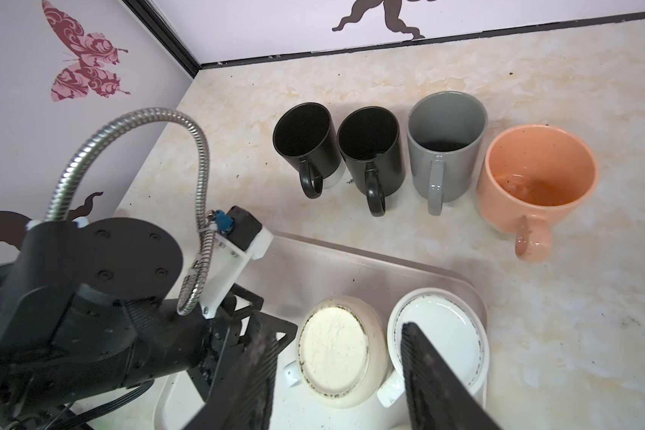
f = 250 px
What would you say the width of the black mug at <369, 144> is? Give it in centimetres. about 7.1 centimetres
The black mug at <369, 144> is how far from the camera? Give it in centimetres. about 37.7 centimetres
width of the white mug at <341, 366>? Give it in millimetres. about 87 millimetres
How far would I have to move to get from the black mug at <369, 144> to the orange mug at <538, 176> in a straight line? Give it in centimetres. about 21.3 centimetres
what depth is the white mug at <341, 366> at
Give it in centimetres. about 21.9 centimetres
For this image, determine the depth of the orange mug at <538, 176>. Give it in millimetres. about 304 millimetres
